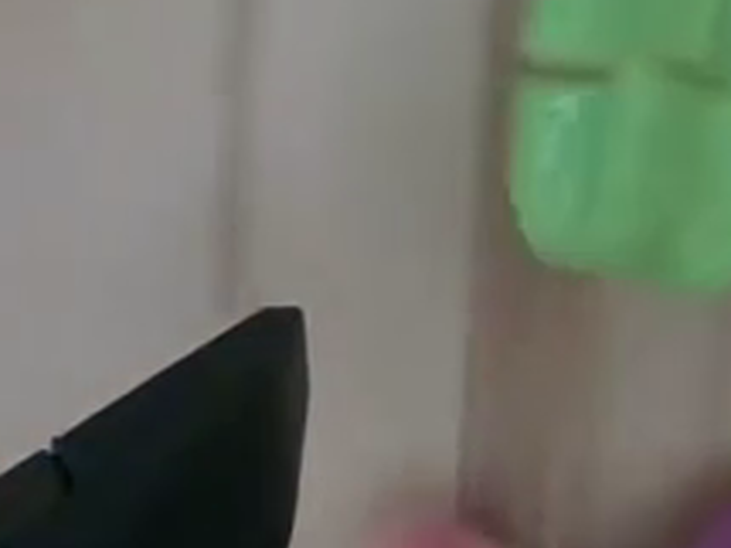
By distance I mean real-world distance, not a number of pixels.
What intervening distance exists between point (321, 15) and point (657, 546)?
0.391 feet

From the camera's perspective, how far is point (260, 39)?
203mm

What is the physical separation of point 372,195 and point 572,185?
0.156ft

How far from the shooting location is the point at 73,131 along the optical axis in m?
0.205

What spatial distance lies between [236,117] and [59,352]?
54 mm

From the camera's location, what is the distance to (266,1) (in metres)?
0.202

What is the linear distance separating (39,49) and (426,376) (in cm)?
9.3

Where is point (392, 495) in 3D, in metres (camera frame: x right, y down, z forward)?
(0.006, 0.041, 0.212)

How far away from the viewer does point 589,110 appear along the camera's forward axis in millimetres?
167

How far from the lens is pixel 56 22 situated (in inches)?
7.99

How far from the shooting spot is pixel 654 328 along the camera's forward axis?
207 mm

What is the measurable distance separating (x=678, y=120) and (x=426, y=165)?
0.057 meters

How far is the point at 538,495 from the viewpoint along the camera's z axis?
0.693 feet

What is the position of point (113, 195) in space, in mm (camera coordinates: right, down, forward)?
(-46, -15, 206)

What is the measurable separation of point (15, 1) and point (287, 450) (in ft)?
0.441

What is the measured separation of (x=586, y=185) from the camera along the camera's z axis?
168 millimetres

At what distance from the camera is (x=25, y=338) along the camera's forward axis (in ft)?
0.688

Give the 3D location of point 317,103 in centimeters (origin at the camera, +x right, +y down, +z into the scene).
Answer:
(-0.8, -3.2, 20.4)
